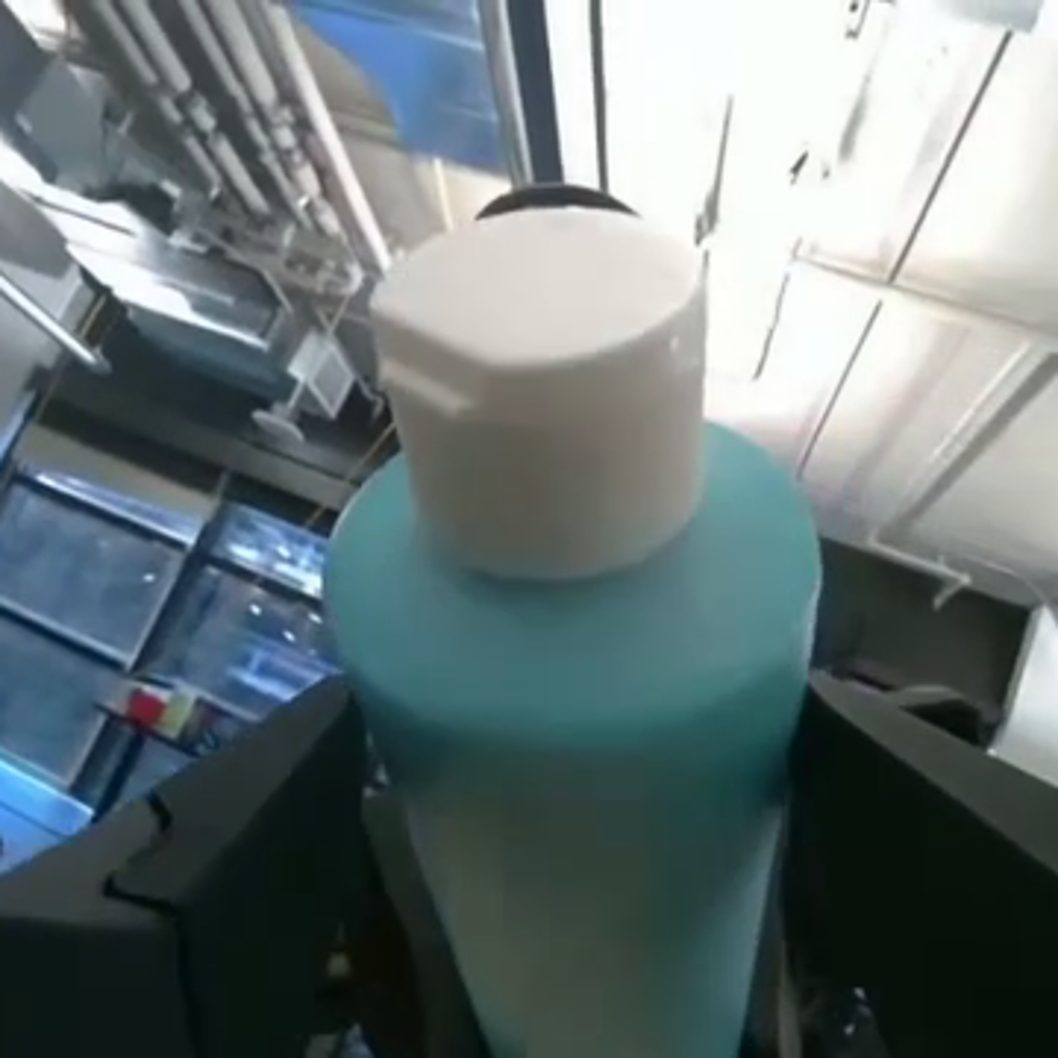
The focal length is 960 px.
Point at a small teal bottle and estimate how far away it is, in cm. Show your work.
Position in the image: (577, 574)
Opposite edges: (336, 633), (812, 633)
Apparent size = 812 - 336 = 476 px
Actual size ~ 4.2 cm
Distance from the camera = focal length * actual size / apparent size = 960 * 4.2 / 476 = 8.5 cm
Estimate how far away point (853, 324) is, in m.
3.196
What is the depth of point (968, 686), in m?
4.501
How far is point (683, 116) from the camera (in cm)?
261.0
